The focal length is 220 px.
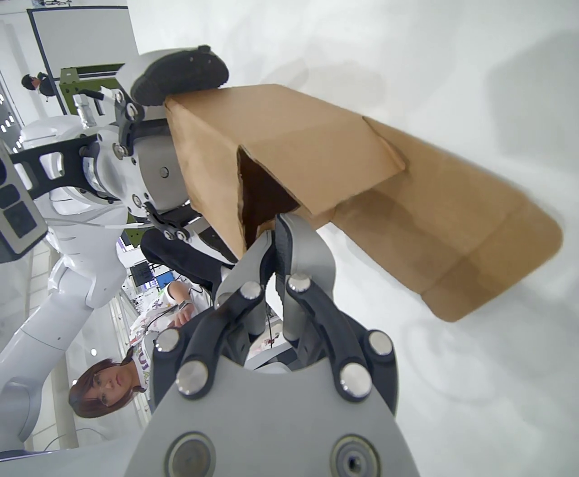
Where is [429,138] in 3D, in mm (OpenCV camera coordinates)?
(71, -43, 98)

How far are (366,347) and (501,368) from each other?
12.1 centimetres

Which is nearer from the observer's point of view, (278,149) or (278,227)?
(278,149)

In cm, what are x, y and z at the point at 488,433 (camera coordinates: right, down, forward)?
(15.1, 14.9, 12.9)

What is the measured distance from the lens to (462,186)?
0.091m

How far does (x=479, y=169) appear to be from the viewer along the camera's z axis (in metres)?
0.087

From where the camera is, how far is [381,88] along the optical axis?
106mm

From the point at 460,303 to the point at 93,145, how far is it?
0.280 m

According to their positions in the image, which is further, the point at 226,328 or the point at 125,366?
the point at 125,366

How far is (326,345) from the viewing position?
6.4 cm

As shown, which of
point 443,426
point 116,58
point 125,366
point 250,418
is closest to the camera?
point 250,418

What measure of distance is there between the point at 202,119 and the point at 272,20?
106 mm

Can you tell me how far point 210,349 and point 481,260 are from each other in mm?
123

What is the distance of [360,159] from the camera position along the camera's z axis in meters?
0.099

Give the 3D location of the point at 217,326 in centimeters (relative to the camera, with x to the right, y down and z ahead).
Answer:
(-2.1, 3.2, 6.8)

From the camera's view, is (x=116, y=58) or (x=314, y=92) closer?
(x=314, y=92)

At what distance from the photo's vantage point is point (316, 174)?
8.7cm

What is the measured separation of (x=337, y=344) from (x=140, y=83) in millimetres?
139

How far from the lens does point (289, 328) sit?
0.282 feet

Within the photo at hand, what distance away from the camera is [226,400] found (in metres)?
0.053

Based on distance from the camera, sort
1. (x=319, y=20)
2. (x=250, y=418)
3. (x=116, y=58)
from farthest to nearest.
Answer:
(x=116, y=58), (x=319, y=20), (x=250, y=418)

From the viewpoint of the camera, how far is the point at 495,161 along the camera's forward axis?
0.081 m

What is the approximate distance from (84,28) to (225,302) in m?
1.704
